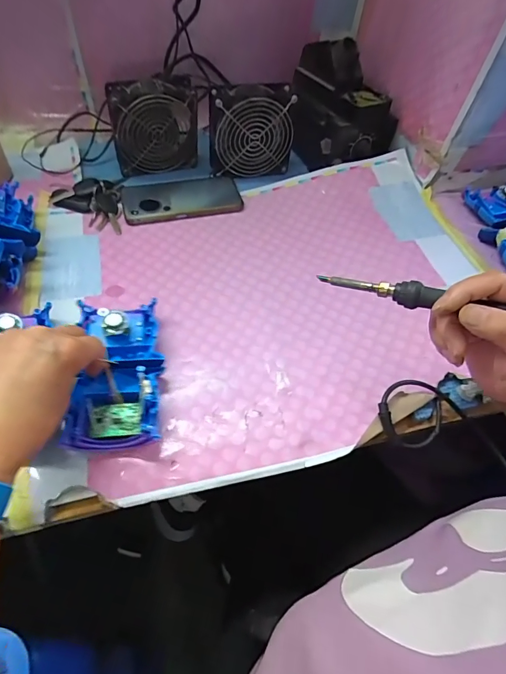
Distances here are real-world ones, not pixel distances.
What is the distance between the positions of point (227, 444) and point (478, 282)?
24.8cm

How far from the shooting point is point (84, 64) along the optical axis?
57.8 cm

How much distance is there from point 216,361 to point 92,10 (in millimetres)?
518

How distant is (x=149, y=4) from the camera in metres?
0.530

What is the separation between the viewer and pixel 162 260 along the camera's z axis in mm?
500

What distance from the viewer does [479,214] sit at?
564mm

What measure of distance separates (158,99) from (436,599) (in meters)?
0.584

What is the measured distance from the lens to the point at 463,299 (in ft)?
0.995

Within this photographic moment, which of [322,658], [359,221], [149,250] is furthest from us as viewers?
[359,221]

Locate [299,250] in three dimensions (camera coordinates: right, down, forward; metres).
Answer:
(0.062, -0.117, 0.539)

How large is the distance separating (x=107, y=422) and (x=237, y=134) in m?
0.430

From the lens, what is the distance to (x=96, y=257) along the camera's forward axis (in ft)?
1.616

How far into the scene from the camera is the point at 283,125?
1.853 ft

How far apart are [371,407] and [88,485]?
0.277 meters

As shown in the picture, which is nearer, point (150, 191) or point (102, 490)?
point (102, 490)

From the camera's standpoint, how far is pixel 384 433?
39.7cm

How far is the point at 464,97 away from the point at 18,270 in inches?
22.14

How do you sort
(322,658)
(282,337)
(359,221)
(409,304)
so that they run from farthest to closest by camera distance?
1. (359,221)
2. (282,337)
3. (409,304)
4. (322,658)

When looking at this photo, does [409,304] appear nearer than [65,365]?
No

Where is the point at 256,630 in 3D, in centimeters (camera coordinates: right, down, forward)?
(0.2, 27.9, 39.2)

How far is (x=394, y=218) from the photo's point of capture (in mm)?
563

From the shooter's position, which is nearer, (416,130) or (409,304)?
(409,304)

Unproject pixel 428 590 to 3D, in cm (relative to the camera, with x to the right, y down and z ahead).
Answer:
(10.4, 15.2, 25.1)
